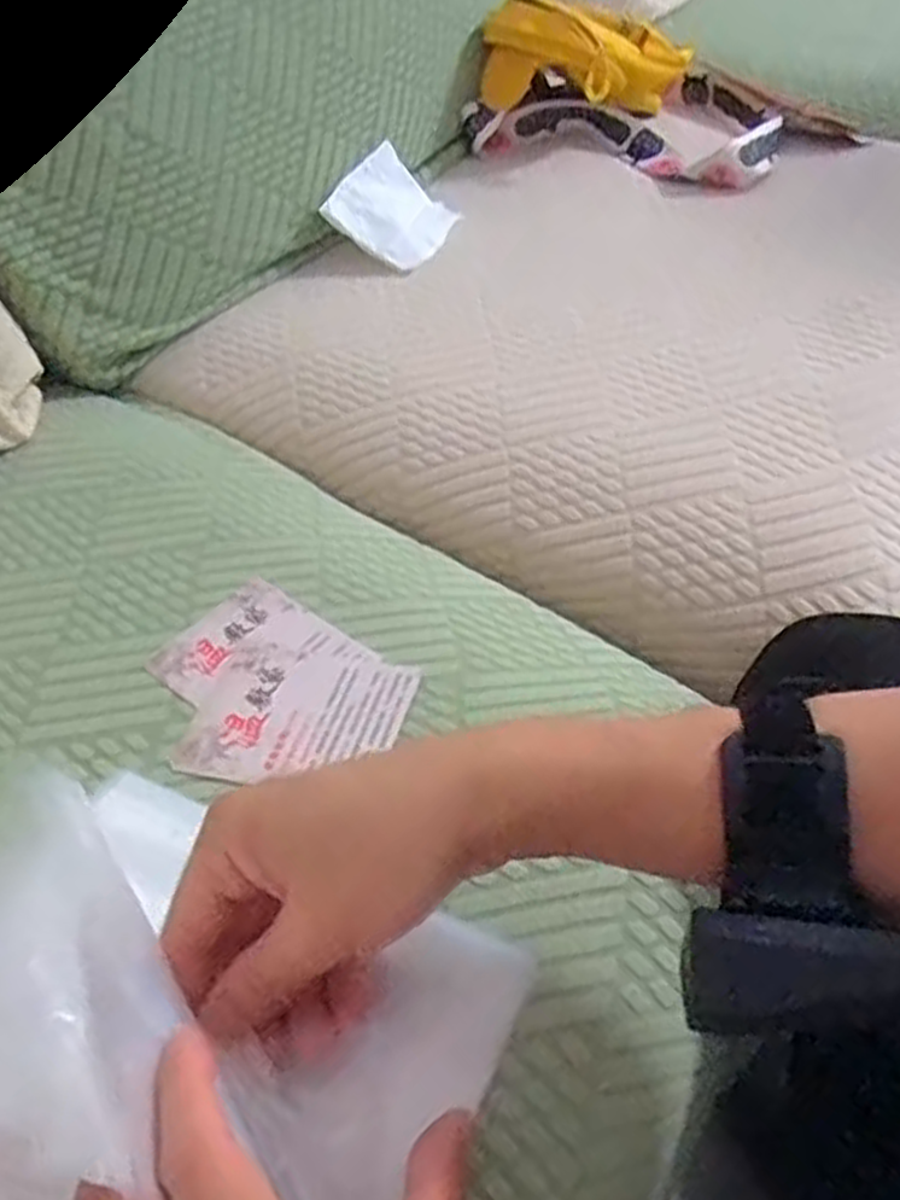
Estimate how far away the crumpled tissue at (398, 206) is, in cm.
72.2
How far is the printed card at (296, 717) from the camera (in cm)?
44.9
